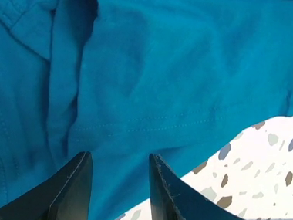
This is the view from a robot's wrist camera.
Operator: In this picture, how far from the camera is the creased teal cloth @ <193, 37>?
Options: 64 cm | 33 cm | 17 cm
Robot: 17 cm
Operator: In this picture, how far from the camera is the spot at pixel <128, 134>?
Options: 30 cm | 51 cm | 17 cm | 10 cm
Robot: 17 cm
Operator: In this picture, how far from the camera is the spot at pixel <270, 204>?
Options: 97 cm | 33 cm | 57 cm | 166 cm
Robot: 33 cm
